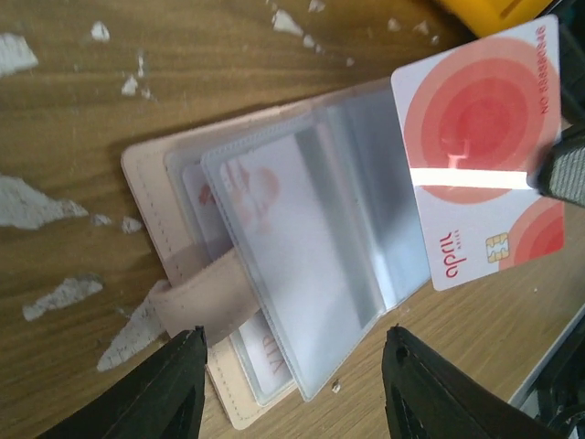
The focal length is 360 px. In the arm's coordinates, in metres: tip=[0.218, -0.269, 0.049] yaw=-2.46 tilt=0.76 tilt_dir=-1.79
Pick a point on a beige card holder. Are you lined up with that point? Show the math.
Beige card holder: at (212, 296)
Going straight down, the gripper lands at: (246, 329)
Error right in the image ≈ -0.012 m
Error up in the image ≈ 0.012 m
Image right, in the arm's axes = (cos(yaw), sin(yaw)) = (cos(-2.46), sin(-2.46)) = (-0.777, -0.630)
Image up, in the arm's axes = (-sin(yaw), cos(yaw)) = (0.630, -0.777)
Move = error right × image right + error up × image up = -0.012 × (-0.777, -0.630) + 0.012 × (0.630, -0.777) = (0.017, -0.002) m
New position = tip + move = (0.218, -0.269) + (0.017, -0.002) = (0.235, -0.271) m
Length of the move = √(0.017² + (-0.002)²) = 0.017 m
Lined up (within 0.02 m)? 0.017 < 0.02, so yes
